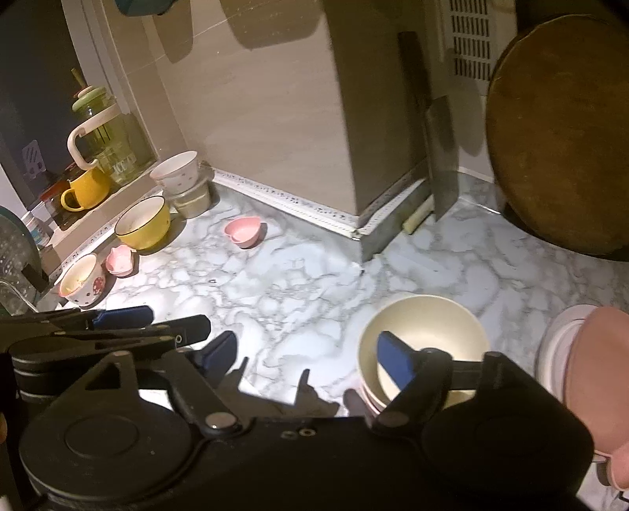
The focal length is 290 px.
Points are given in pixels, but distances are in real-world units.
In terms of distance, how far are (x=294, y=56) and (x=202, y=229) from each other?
1.331ft

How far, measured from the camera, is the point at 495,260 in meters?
0.375

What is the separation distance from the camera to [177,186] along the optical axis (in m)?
0.546

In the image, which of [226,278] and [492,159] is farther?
[226,278]

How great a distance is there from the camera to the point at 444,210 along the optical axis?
460 mm

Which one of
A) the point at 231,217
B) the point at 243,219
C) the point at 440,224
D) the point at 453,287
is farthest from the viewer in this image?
the point at 231,217

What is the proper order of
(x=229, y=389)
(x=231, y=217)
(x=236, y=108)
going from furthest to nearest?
(x=231, y=217)
(x=236, y=108)
(x=229, y=389)

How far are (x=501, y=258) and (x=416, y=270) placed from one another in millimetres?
141

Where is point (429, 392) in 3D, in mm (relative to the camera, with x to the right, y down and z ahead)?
(32, 34, 68)

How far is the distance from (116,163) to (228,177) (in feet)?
0.891

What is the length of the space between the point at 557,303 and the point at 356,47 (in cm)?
41.7

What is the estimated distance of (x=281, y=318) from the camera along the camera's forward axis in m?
0.385

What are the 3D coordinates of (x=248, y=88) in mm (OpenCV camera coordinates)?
(-83, -249, 347)

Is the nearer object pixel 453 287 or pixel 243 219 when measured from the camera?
pixel 453 287

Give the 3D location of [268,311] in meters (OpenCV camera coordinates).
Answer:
(-0.055, 0.061, 0.396)

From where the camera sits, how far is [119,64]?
1.370ft

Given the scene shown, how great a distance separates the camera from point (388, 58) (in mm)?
285

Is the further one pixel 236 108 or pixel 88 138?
pixel 88 138

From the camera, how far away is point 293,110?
324mm

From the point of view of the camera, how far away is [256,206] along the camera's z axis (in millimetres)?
535

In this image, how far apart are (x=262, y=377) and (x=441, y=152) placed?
419 millimetres

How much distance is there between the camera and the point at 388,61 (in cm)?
28.8

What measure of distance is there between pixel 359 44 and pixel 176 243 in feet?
1.616
